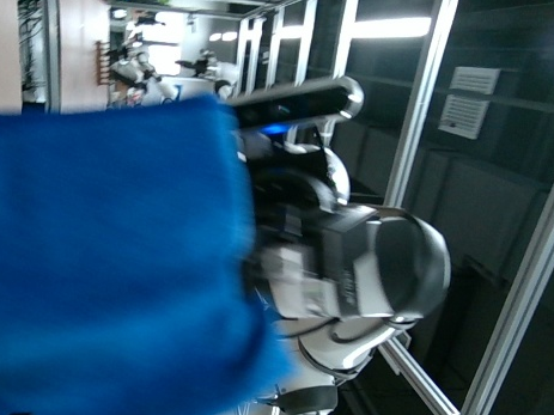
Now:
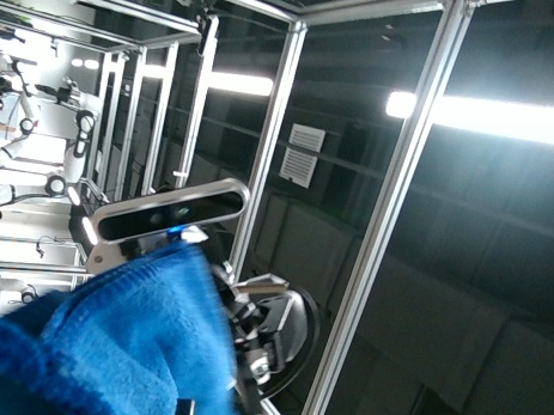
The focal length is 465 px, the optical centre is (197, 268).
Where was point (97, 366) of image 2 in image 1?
moved
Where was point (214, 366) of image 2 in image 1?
moved
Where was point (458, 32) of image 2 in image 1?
out of view
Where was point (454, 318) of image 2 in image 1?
out of view
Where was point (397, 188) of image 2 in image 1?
out of view
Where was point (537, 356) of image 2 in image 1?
out of view
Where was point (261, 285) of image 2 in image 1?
moved
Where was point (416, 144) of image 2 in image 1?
out of view
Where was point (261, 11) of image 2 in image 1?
out of view
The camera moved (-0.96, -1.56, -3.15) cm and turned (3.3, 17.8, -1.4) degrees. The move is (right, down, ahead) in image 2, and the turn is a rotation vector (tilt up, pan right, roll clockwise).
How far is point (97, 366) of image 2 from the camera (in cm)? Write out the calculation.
Match in image 1: it moved, so can't triangulate
Depth by eye ~ 11.8 cm
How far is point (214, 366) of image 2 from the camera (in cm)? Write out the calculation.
Match in image 1: it moved, so can't triangulate
Depth by eye ~ 17.6 cm
